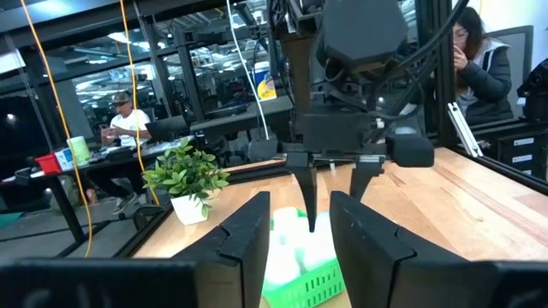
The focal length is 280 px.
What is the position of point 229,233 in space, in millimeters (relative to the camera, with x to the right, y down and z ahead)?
(-12, 20, 71)

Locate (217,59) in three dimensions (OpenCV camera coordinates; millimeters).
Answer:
(-650, -1064, 3016)

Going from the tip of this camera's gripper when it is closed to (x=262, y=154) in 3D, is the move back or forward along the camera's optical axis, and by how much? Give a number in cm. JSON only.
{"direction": "forward", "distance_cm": 19.6}

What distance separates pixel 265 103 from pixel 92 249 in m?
2.556

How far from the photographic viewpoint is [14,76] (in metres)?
3.432

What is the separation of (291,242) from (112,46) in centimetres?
395.5

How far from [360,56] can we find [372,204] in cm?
37.1

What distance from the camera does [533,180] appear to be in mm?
472

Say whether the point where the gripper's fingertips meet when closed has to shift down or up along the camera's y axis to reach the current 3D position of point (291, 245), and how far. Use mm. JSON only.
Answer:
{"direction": "down", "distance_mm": 82}

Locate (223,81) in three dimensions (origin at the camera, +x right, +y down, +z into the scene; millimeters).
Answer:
(-590, -830, 3050)

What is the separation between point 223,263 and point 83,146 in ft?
8.930

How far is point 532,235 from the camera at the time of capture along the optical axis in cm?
35.5

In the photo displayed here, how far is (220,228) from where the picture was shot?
75mm

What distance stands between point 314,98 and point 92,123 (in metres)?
4.041

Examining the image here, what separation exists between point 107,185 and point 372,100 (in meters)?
3.823

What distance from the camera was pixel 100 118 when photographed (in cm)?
349.8

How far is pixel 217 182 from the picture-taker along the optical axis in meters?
0.601

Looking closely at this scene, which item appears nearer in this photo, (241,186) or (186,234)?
(186,234)

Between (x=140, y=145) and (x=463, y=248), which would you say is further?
(x=140, y=145)

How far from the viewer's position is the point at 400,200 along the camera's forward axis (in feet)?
1.686

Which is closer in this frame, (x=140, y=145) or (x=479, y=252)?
(x=479, y=252)

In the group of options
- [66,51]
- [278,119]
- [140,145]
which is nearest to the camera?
[278,119]

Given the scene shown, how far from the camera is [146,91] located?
3436 mm

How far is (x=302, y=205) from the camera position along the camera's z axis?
57.7 centimetres

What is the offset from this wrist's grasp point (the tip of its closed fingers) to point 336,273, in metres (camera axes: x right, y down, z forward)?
(0.057, 0.110, 0.197)

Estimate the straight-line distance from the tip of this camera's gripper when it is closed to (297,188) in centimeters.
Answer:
57.1

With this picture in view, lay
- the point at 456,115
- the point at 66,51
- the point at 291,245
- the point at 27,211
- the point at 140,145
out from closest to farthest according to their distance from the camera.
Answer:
the point at 291,245, the point at 456,115, the point at 140,145, the point at 66,51, the point at 27,211
